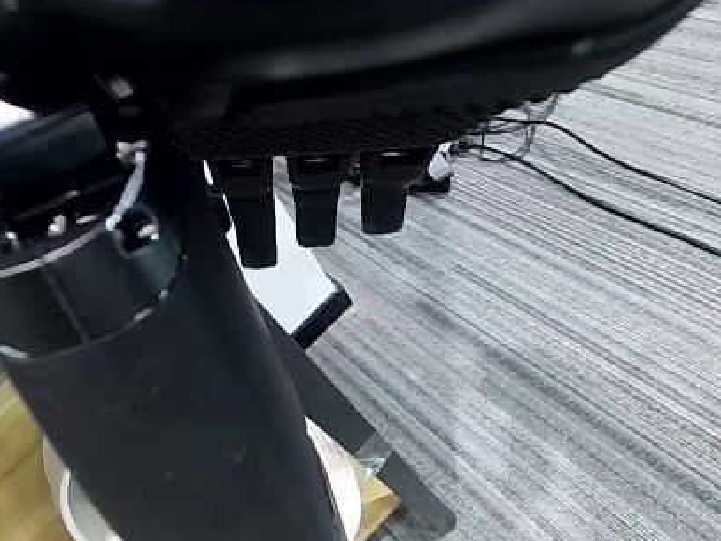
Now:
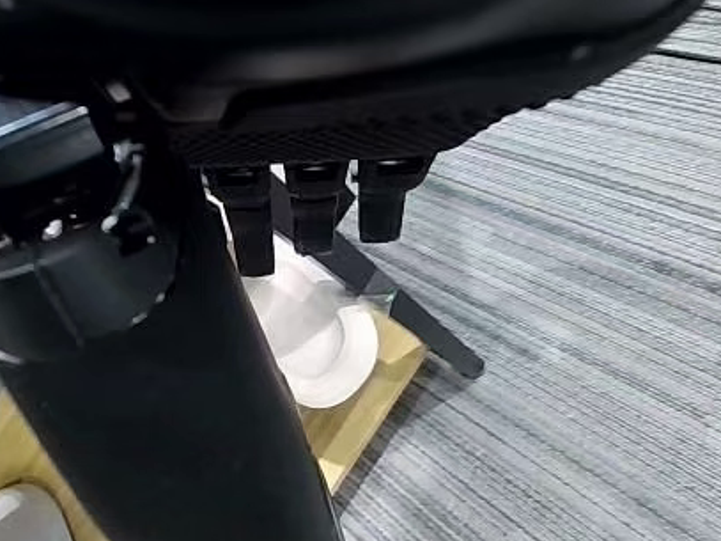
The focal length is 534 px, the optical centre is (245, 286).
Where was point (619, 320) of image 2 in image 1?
[602, 506]
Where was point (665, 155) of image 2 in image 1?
[670, 342]
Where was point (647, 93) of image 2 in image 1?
[661, 274]
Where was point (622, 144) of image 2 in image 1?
[629, 320]
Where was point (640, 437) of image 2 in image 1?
out of view
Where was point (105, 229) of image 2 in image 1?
on the gripper
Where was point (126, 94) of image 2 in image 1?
on the gripper
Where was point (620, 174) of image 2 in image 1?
[623, 351]
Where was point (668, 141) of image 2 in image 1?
[676, 329]
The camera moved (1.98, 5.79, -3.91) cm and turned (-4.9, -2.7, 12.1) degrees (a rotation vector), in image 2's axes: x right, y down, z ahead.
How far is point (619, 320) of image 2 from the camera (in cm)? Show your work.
In image 1: (602, 506)
Lens distortion: small
Without the rotation = (602, 506) rotated by (4.9, 2.7, -12.1) degrees = (664, 379)
Shift in y = 379 − 320 = 59 px
Pixels from centre = 379 − 286 = 93 px
Depth = (focal length × move down − pixels from centre × move ahead) / shift = (534 × 5.79 − 93 × (-3.91)) / 59 = (3091.86 − (-363.63)) / 59 = 3455.49 / 59 = 58.6 cm
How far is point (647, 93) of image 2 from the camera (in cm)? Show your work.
In image 1: (661, 274)
Lens distortion: small
Without the rotation = (661, 274) rotated by (4.9, 2.7, -12.1) degrees = (691, 133)
Shift in x = 691 − 647 = 44 px
Pixels from centre = 691 − 245 = 446 px
Depth = (focal length × move right − pixels from centre × move ahead) / shift = (534 × 1.98 − 446 × (-3.91)) / 44 = (1057.32 − (-1743.86)) / 44 = 2801.18 / 44 = 63.7 cm
